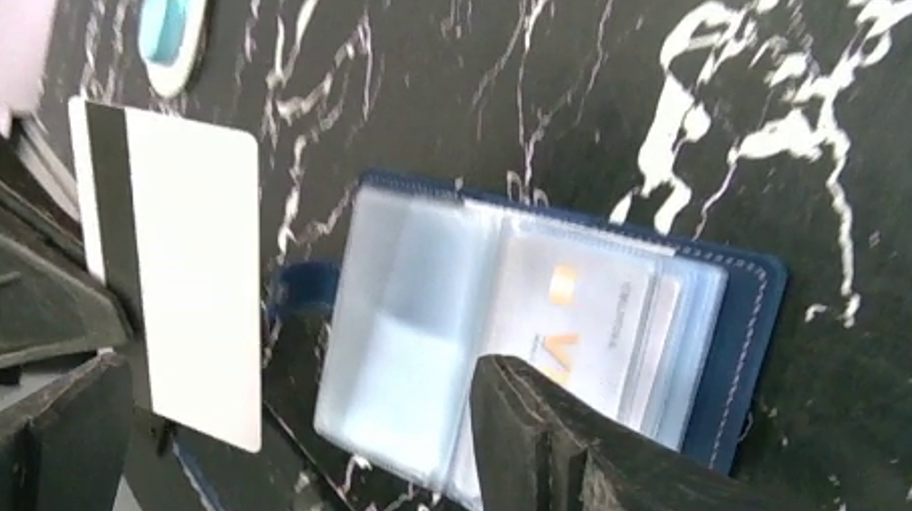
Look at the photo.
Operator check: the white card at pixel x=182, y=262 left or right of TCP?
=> Going by the photo, left.
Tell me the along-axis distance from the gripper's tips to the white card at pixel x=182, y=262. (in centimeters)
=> Estimated 4.2 cm.
